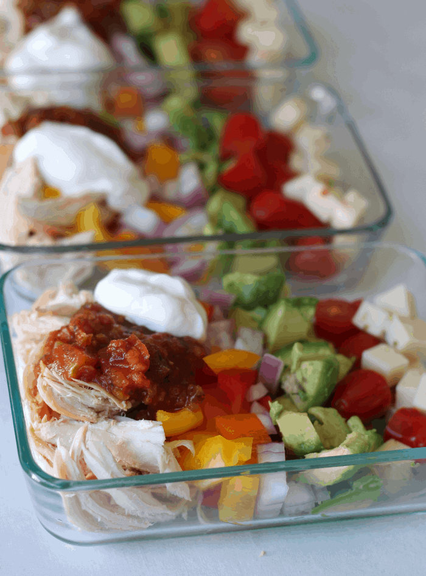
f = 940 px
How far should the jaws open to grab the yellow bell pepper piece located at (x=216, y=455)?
1.4 centimetres
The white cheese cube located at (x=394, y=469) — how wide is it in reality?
1.7 centimetres
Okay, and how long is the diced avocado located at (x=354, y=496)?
2.4 centimetres
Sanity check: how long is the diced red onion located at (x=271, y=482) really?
2.3 centimetres
